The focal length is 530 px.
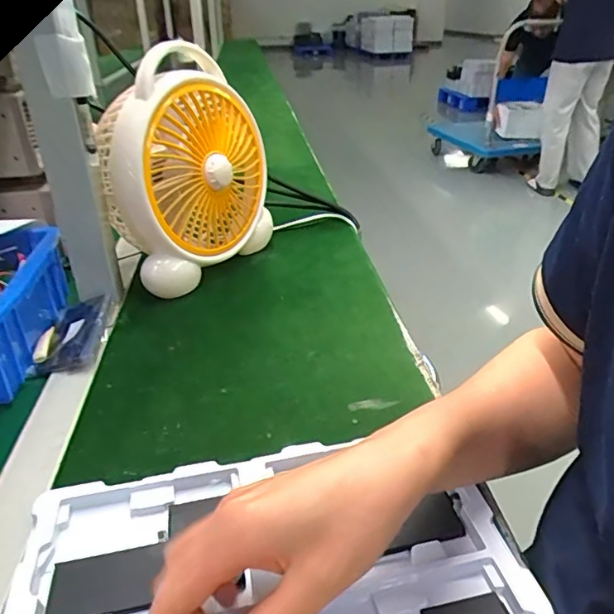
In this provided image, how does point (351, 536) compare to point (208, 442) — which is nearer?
point (351, 536)

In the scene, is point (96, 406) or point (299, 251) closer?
point (96, 406)

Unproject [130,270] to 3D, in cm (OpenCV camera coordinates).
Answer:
(-23.1, -4.8, 68.7)

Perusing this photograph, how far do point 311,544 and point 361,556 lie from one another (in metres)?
0.023

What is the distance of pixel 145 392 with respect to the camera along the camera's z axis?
1.506 ft

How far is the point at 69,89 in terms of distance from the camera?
0.481m

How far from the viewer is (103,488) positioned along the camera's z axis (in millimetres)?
349

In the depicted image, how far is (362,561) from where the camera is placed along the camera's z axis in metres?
0.228

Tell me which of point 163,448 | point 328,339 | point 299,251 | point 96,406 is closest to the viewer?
point 163,448

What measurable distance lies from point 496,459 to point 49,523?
0.925 ft

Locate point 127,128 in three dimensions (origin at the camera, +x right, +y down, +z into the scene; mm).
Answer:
(-197, -196, 577)

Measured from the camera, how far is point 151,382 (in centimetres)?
47.0

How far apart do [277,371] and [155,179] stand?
24.4 centimetres

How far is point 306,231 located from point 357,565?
593 millimetres

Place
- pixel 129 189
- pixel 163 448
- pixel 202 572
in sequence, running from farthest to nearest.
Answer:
pixel 129 189 → pixel 163 448 → pixel 202 572

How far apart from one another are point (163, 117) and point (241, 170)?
0.400ft

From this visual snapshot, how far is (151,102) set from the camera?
1.862 feet

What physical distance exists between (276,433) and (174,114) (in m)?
0.359

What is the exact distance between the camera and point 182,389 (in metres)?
0.461

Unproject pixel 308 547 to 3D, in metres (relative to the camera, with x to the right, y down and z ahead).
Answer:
(0.001, 0.102, 0.223)

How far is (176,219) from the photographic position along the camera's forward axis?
1.883 feet

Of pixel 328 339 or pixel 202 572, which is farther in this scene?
pixel 328 339

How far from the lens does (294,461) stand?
36.6cm
